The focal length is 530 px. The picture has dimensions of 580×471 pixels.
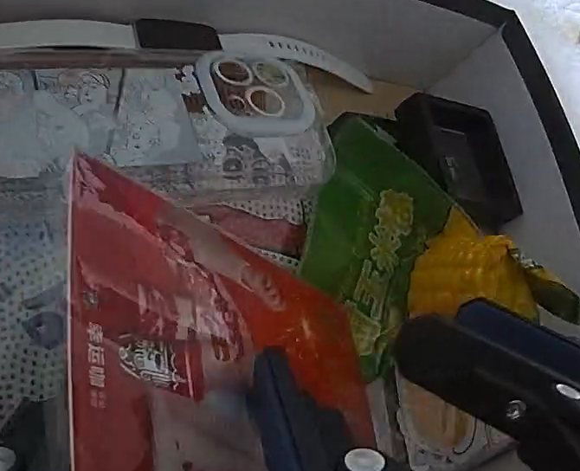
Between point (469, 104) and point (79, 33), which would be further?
point (469, 104)

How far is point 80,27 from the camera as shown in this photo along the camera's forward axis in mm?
207

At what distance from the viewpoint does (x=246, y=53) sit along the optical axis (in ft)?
0.780

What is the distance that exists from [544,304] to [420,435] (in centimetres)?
7.8

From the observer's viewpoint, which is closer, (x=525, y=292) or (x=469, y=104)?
(x=525, y=292)

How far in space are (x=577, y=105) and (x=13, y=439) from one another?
521 millimetres

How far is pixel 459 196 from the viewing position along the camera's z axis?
264 mm

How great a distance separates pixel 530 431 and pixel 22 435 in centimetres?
11.1

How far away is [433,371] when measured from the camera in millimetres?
133

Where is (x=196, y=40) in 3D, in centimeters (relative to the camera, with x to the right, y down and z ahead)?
(-4.2, -9.2, 23.5)

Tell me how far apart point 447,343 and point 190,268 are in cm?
7.0

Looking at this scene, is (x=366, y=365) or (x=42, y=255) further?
(x=366, y=365)

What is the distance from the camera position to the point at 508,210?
0.292 metres

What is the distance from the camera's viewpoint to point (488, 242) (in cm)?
21.1

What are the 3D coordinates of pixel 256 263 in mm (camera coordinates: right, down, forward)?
(-10, 8, 161)

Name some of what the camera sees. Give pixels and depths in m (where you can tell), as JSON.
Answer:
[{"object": "white watch", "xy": [181, 35], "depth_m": 0.232}, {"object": "red packet", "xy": [164, 354]}, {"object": "printed phone case", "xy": [146, 129], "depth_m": 0.198}]

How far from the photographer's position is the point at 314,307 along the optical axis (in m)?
0.177

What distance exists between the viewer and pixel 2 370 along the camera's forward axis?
150 mm
